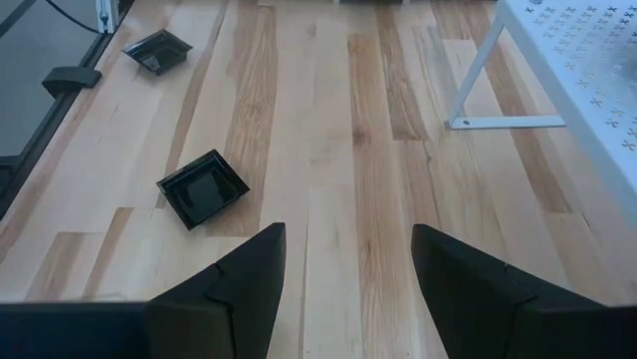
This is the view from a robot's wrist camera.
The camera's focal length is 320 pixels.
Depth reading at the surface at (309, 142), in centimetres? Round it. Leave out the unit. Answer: 34
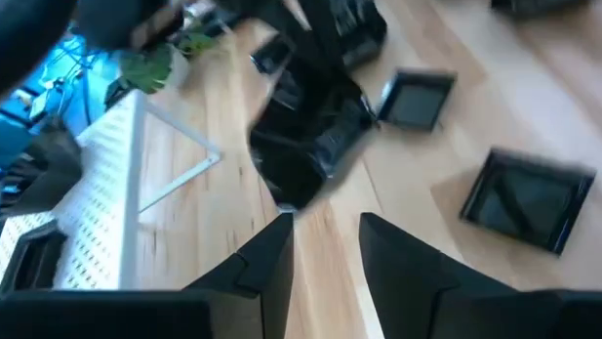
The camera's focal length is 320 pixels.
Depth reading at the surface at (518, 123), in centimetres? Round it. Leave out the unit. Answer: 25
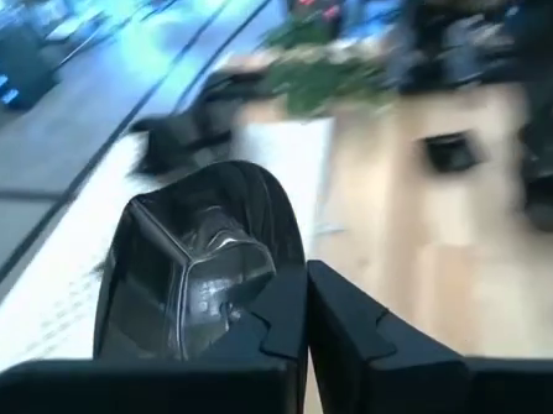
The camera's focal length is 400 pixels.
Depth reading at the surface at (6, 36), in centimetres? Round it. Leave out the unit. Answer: 296
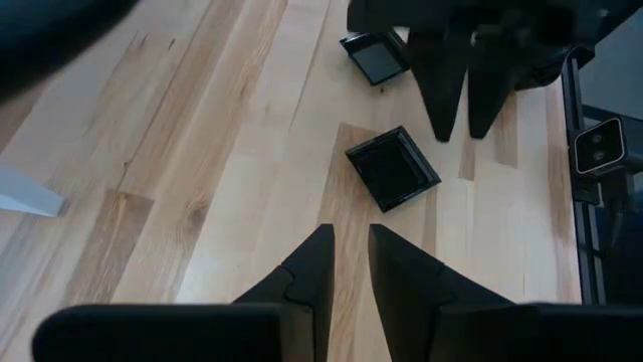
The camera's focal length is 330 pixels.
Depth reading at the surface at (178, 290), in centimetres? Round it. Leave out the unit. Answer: 24
